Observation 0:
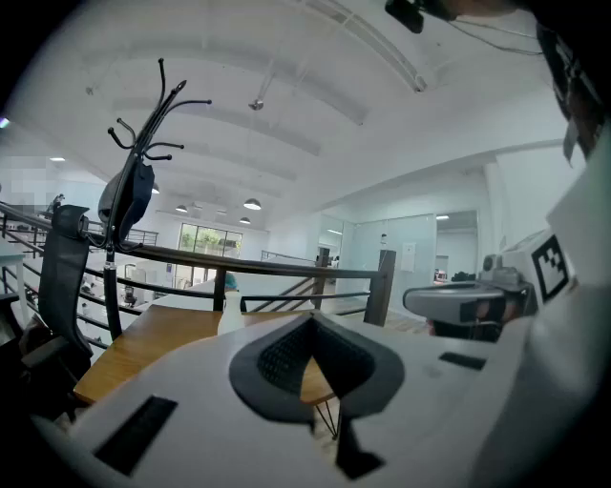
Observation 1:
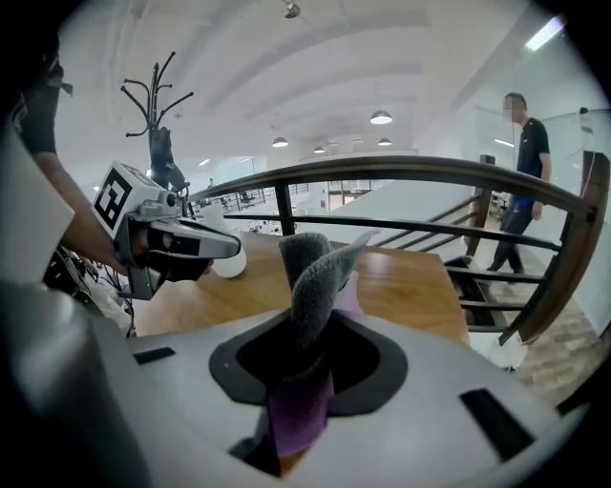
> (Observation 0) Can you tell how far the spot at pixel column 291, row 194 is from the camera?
Roughly 15.3 ft from the viewpoint.
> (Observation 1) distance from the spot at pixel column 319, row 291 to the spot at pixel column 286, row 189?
Close to 2.1 ft.
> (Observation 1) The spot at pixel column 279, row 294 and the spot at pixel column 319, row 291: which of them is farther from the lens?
Farther: the spot at pixel column 279, row 294
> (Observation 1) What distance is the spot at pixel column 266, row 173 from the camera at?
2.1 ft, roughly.
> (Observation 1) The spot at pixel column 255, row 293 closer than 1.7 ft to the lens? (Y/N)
Y
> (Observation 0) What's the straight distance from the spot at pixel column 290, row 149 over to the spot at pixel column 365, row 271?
My estimate is 11.3 ft.
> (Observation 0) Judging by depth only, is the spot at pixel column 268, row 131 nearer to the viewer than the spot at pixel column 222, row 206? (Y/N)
Y
